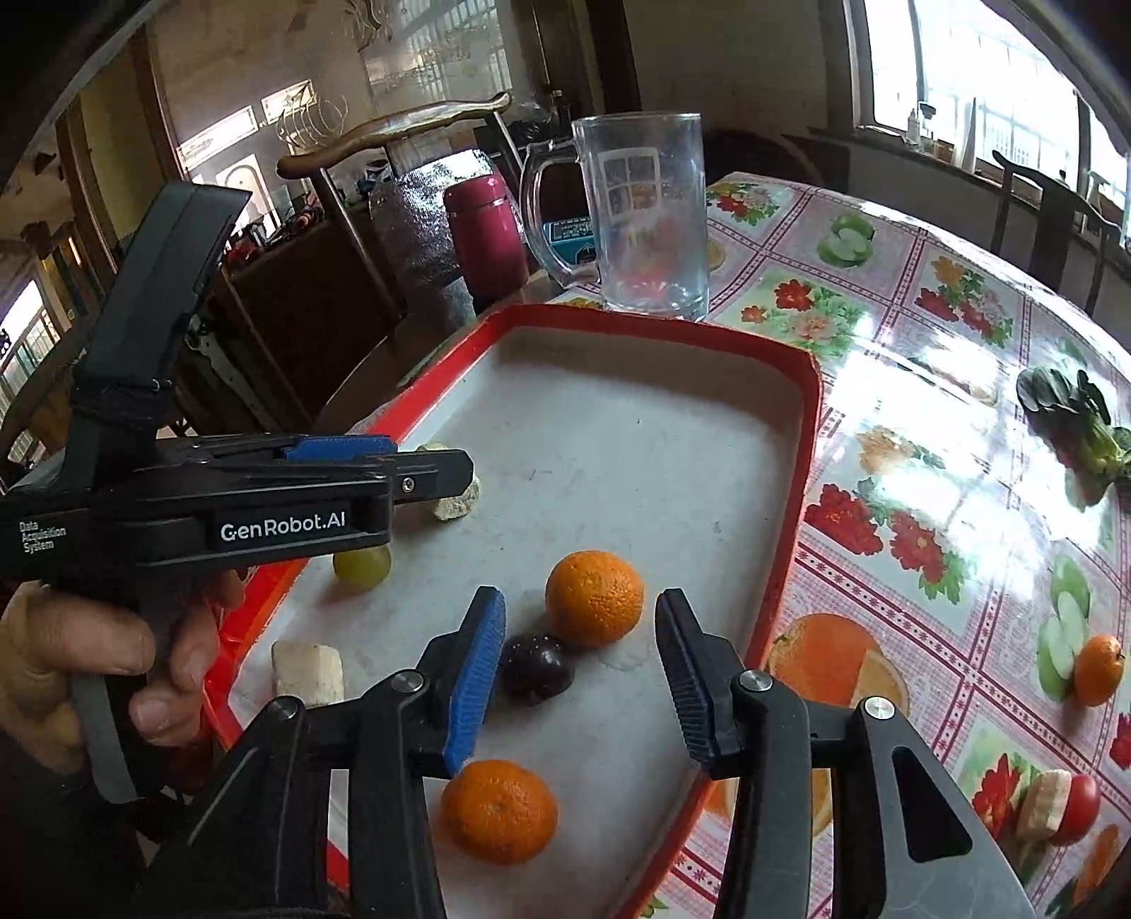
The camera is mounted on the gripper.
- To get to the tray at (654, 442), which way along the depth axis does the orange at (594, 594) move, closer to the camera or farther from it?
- Farther
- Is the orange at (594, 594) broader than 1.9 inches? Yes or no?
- No
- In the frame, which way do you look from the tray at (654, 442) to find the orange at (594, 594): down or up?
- Down
